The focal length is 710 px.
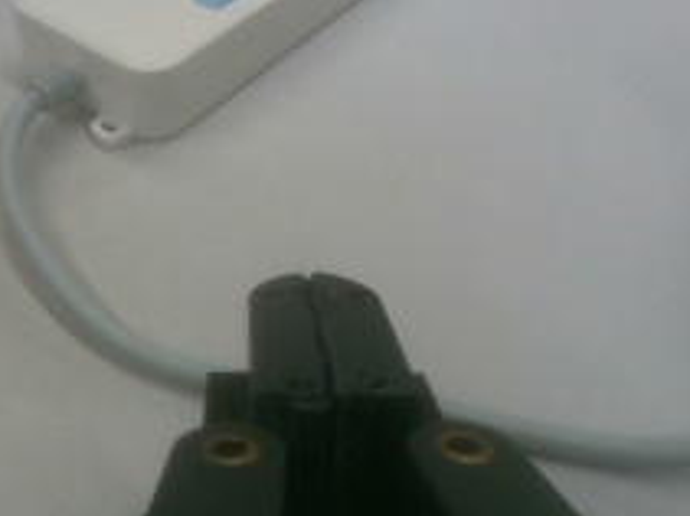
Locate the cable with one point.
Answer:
[44,249]

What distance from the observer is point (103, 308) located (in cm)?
18.0

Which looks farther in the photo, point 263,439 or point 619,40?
point 619,40

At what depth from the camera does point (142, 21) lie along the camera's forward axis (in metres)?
0.226

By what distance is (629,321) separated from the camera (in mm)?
212

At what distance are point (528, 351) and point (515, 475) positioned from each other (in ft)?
0.444

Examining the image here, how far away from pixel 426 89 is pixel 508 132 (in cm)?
3.4

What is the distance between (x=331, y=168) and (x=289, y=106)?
0.033m

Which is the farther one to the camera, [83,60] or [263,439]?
[83,60]

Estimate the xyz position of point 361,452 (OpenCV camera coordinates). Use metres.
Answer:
(0.002, 0.022, 0.080)

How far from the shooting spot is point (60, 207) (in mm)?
209

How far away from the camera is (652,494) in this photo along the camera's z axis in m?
0.178

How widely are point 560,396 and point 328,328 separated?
0.116m

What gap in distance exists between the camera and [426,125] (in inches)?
10.08

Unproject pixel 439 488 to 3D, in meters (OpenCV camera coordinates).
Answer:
(0.008, 0.021, 0.066)

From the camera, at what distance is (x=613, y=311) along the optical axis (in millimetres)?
213

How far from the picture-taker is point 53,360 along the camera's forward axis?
0.175 meters

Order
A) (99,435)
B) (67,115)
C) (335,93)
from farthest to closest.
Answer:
(335,93) → (67,115) → (99,435)
